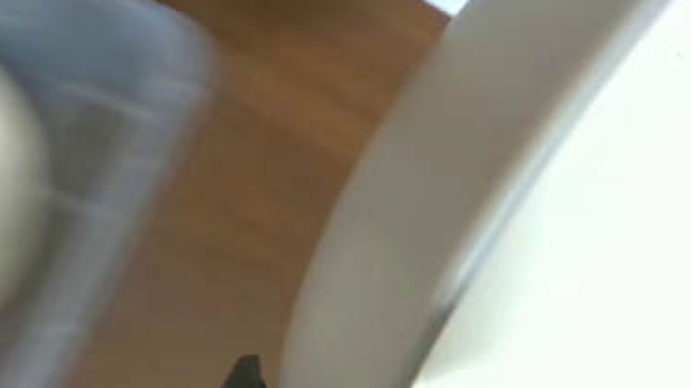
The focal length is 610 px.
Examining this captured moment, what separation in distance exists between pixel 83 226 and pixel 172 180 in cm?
6.6

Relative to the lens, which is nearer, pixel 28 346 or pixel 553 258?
pixel 553 258

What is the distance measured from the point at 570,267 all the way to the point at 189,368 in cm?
31.0

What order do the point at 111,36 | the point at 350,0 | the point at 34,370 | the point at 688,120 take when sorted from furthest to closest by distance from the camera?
the point at 350,0, the point at 111,36, the point at 34,370, the point at 688,120

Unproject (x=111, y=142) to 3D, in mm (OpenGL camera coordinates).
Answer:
(-159, 35, -395)

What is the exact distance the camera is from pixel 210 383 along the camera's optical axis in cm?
38.9

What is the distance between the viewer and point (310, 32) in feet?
1.499

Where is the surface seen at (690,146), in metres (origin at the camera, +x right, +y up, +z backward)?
(0.068, 0.010, -0.128)

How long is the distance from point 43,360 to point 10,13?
0.234 metres

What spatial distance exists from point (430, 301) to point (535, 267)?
0.071 m

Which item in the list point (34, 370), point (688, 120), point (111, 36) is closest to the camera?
point (688, 120)

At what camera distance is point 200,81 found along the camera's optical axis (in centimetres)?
42.5

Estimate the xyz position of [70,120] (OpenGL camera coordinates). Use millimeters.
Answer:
(-186, 50, -389)

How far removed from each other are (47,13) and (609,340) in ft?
1.313

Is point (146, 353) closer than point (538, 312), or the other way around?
point (538, 312)

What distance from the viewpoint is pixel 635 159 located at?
125 mm

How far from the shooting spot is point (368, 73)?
1.523ft

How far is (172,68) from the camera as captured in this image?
16.52 inches

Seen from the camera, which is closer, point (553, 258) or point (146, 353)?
point (553, 258)

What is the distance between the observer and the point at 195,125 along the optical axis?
0.417 m

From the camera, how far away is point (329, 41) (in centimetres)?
46.0

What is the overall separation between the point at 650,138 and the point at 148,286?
0.332 metres

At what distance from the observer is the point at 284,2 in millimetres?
456
